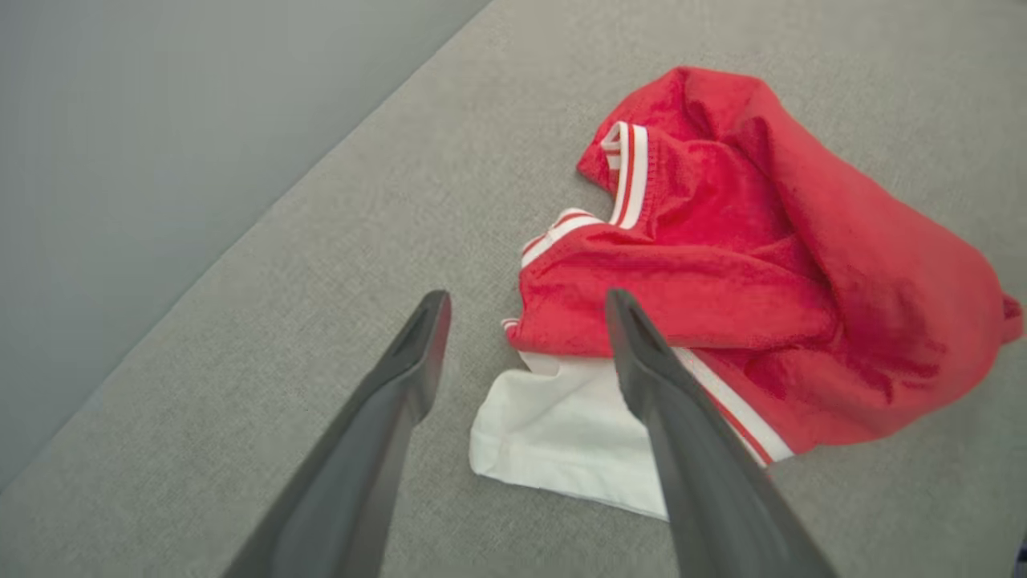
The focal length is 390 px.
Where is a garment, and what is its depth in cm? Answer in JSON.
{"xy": [832, 303], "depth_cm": 17.2}
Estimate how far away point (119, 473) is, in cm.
21.6
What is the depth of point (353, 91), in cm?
47.3
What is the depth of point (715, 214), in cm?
20.6
